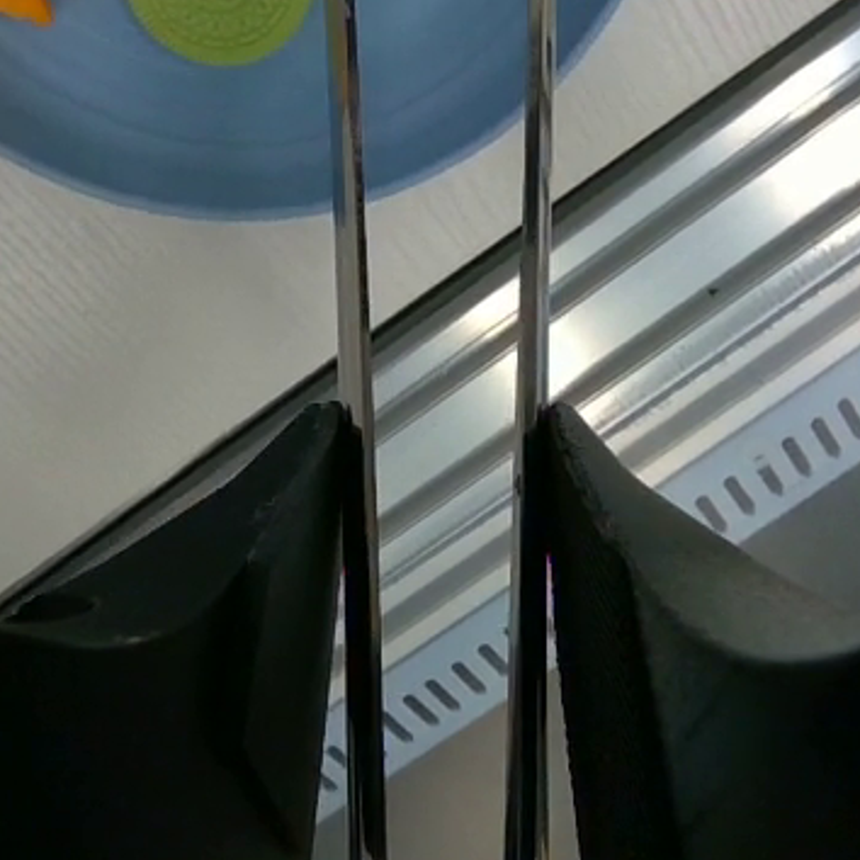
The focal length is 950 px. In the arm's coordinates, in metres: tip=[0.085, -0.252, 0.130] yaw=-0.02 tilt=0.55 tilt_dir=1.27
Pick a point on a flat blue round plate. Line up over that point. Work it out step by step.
Flat blue round plate: at (127, 110)
Where the gripper would land: (371, 231)
Offset right in the image ≈ -0.060 m
Offset up in the image ≈ 0.035 m
Image right, in the arm's axes = (cos(yaw), sin(yaw)) = (cos(-0.02), sin(-0.02)) = (1.000, -0.020)
Image up, in the arm's axes = (-sin(yaw), cos(yaw)) = (0.020, 1.000)
Move = offset right * image right + offset up * image up = -0.060 * (1.000, -0.020) + 0.035 * (0.020, 1.000) = (-0.059, 0.036) m
Target = tip + move = (0.085, -0.252) + (-0.059, 0.036) = (0.026, -0.216) m
Distance to move = sqrt((-0.059)^2 + 0.036^2) = 0.069 m
Already lined up (within 0.02 m)? 0.069 >= 0.02, so no
